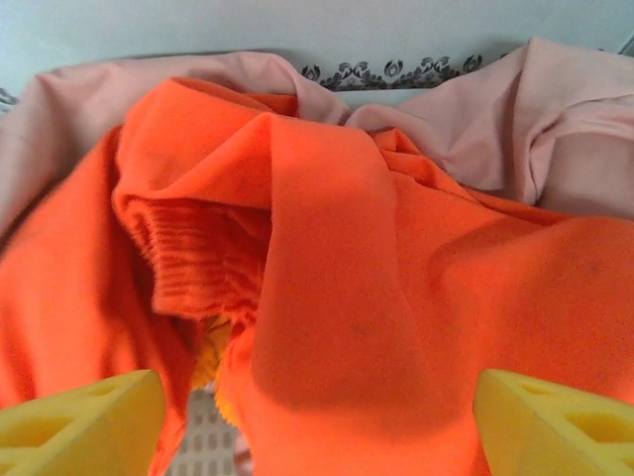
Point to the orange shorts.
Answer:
(327, 249)

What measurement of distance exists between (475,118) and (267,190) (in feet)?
0.427

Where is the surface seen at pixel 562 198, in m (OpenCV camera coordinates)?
(0.128, -0.023, 0.202)

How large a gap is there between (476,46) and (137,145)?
0.759ft

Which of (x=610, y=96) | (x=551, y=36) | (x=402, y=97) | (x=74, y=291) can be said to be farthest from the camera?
(x=551, y=36)

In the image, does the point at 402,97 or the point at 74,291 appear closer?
the point at 74,291

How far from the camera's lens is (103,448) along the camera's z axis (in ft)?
0.225

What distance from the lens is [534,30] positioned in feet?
0.845

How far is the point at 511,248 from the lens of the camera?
18.3 cm

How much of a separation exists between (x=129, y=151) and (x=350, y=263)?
0.341ft

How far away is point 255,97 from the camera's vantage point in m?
0.207

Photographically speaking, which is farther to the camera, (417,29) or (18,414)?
(417,29)

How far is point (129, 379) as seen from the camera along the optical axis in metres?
0.083

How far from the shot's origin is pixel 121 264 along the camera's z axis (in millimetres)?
167

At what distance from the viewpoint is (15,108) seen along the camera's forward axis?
0.604ft

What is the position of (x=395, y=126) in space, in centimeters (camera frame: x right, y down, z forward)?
(4.4, -6.4, 21.6)

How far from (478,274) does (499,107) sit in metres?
0.097

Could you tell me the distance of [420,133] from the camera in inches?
8.56
